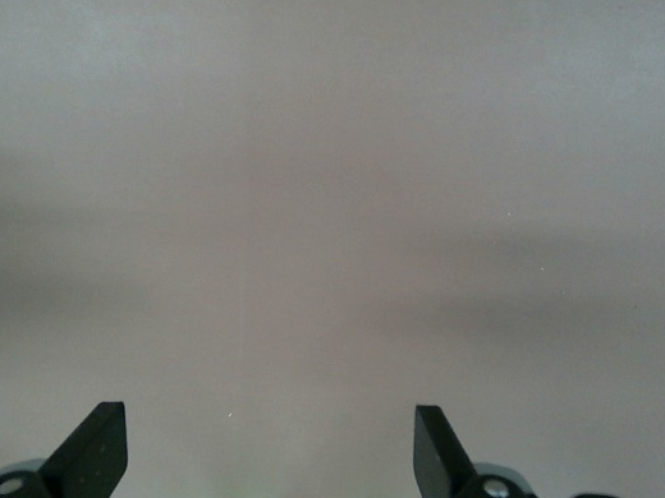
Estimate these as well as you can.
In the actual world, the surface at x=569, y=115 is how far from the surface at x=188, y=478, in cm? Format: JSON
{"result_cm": 66}

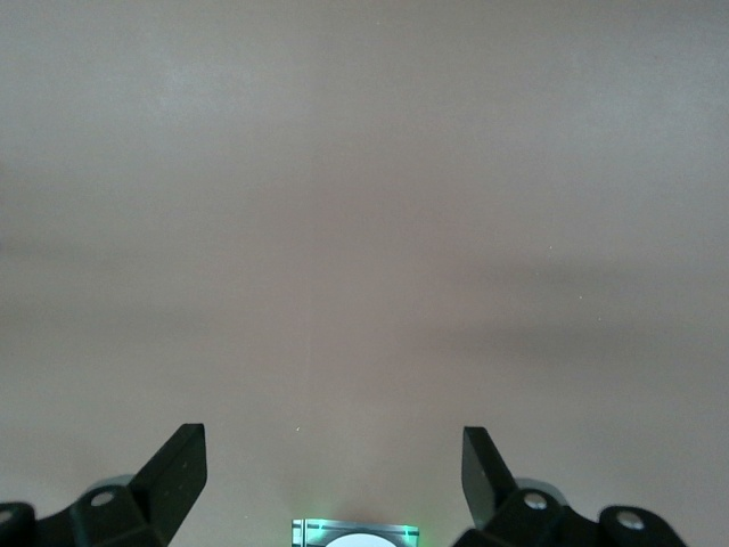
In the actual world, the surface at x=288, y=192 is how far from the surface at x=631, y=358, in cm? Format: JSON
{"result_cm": 51}

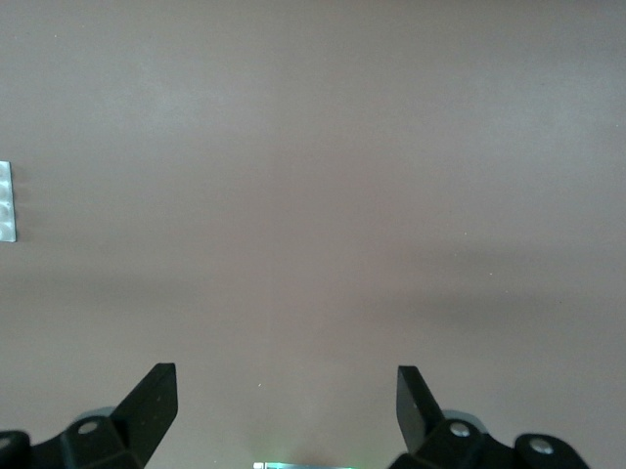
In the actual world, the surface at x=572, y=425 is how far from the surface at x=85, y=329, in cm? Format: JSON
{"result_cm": 86}

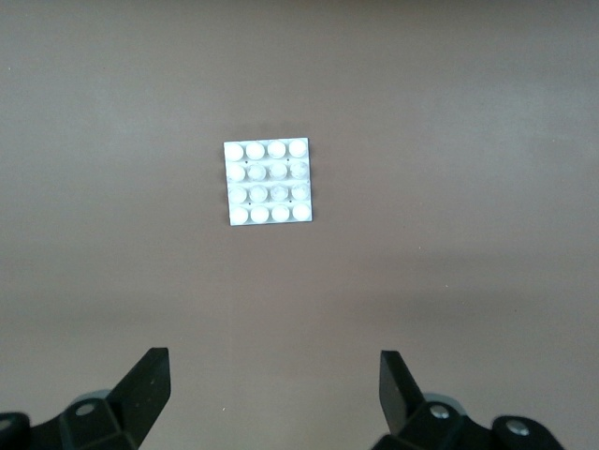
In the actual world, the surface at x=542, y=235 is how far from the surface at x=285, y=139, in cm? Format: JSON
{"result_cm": 44}

